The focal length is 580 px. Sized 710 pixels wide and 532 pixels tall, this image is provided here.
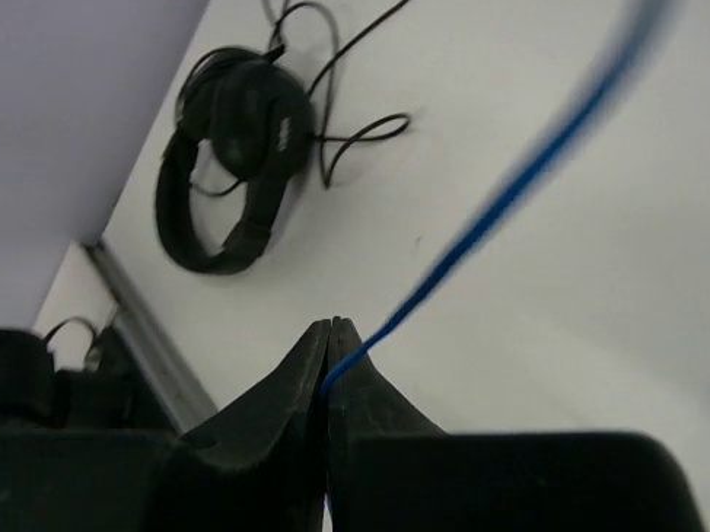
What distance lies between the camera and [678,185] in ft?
0.816

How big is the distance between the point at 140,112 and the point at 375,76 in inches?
16.31

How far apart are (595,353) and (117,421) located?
1.334 feet

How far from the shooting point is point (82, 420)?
18.72 inches

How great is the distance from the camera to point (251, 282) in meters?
0.448

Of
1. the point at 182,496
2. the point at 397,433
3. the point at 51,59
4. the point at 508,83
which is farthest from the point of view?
the point at 51,59

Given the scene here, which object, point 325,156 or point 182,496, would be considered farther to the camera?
point 325,156

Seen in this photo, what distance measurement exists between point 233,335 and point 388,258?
15.8 centimetres

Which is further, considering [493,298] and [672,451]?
[493,298]

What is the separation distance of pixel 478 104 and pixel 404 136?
0.181ft

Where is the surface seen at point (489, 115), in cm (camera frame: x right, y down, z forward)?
(7.7, -8.6, 32.8)

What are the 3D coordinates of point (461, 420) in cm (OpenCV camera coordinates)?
(5.4, 7.9, 29.5)

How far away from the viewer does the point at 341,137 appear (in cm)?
40.5

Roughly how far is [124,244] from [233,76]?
30.2 centimetres

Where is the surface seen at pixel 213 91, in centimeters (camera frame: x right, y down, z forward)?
(-10.4, -12.9, 42.0)

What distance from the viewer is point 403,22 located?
0.398 m

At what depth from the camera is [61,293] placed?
27.61 inches

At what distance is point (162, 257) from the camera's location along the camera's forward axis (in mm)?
557

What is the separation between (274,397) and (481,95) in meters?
0.284

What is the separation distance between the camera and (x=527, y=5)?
32.8cm

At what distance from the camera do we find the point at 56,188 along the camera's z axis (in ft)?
2.252

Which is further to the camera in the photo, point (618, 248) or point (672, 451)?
point (618, 248)

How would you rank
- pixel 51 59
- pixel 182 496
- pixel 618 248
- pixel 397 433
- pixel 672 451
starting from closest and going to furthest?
pixel 182 496 < pixel 397 433 < pixel 672 451 < pixel 618 248 < pixel 51 59
